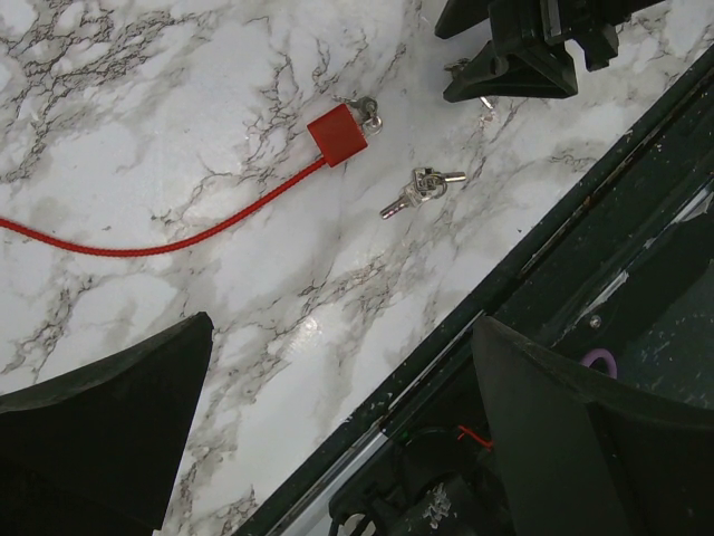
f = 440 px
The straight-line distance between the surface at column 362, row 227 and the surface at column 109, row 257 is 18.6 cm.
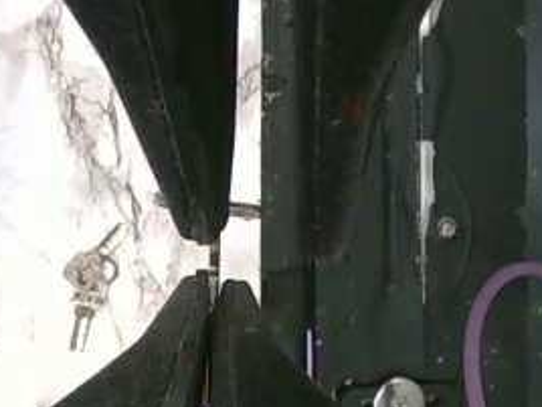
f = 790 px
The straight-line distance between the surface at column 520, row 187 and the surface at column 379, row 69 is 38.7 cm.
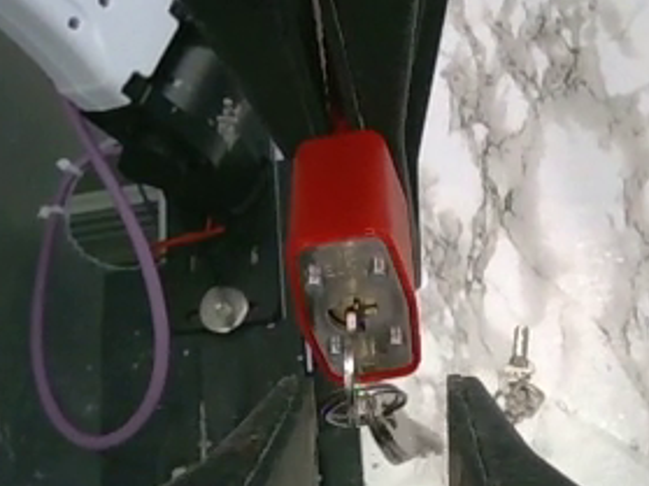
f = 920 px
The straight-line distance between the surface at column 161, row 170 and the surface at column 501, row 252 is 20.1 cm.
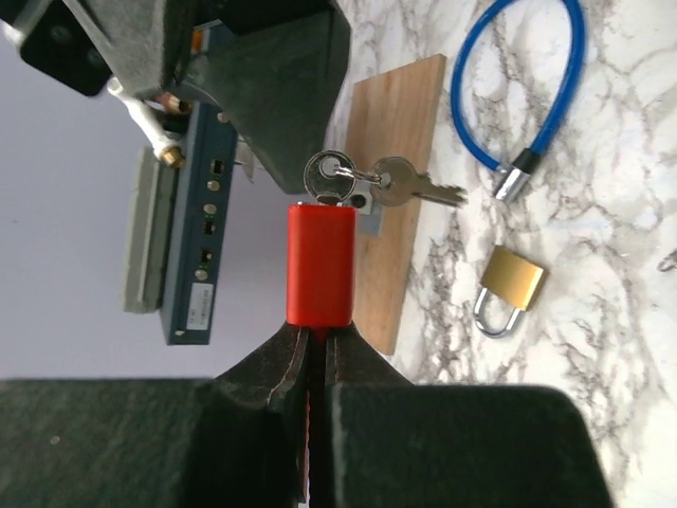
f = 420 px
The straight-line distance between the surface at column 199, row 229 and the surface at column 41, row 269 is 33.3 cm.
